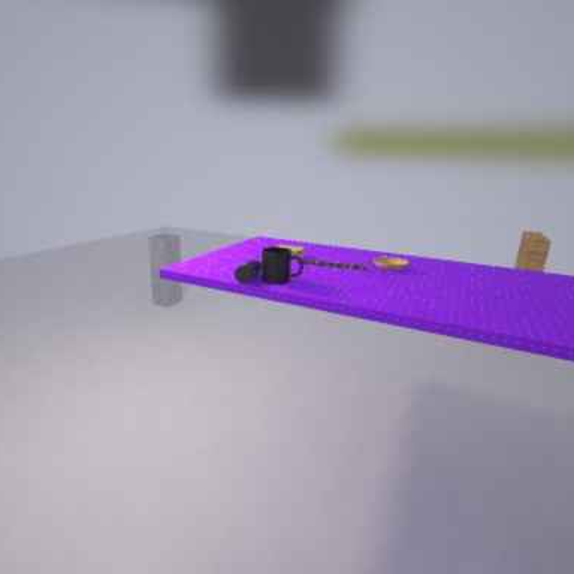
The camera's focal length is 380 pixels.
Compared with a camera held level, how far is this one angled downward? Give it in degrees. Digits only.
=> 18
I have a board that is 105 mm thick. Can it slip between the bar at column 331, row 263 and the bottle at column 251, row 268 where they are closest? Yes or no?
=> Yes.
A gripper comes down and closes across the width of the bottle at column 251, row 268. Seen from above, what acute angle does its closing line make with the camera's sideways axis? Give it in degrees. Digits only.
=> 15
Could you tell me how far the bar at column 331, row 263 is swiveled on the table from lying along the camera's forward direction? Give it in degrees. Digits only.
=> 76
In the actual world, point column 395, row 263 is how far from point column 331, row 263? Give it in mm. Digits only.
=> 219
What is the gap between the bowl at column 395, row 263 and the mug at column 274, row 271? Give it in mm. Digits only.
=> 294
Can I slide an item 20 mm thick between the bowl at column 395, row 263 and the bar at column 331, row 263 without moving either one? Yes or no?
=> Yes.
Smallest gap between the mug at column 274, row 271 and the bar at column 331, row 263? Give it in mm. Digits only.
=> 168
